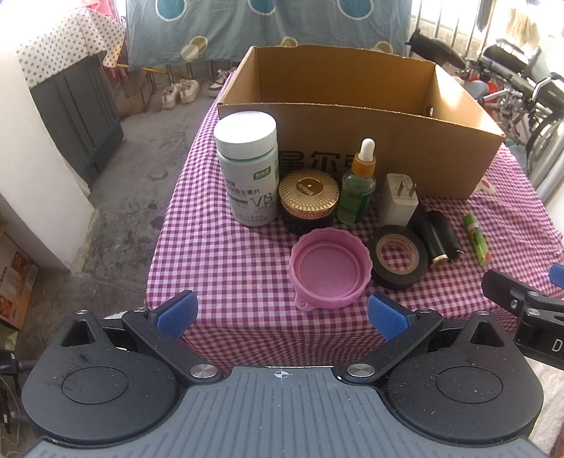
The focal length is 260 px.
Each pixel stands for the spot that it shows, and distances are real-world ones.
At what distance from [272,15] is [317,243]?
146.5 cm

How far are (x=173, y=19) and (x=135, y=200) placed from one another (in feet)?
3.605

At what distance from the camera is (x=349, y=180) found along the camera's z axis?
0.224m

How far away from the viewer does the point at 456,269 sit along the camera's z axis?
22.9 centimetres

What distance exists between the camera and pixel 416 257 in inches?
8.83

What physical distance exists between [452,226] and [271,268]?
20.7cm

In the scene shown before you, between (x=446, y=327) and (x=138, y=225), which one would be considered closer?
(x=446, y=327)

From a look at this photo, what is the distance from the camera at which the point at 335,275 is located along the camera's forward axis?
0.744ft

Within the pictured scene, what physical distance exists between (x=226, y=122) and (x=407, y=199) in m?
0.172

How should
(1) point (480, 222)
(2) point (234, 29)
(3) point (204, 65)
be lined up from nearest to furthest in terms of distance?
(1) point (480, 222), (2) point (234, 29), (3) point (204, 65)

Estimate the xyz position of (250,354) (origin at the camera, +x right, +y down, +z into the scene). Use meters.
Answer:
(-0.031, 0.125, 0.245)

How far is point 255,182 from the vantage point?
0.701 feet

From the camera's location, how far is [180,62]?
4.273ft

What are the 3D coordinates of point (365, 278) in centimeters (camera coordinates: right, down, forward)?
(6.9, 4.1, 21.0)

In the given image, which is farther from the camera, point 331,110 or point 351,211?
point 351,211

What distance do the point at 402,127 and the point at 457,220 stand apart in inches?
5.34

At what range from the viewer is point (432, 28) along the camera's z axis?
109.2 centimetres

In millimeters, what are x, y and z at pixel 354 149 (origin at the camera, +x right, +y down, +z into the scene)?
(70, -77, 243)

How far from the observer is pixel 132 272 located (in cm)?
72.8

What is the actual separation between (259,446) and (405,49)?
70.31 inches

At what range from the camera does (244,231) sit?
0.256 m

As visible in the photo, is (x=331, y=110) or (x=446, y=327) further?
(x=331, y=110)

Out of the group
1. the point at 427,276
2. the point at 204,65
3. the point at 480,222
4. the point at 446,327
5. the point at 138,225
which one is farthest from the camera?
the point at 204,65
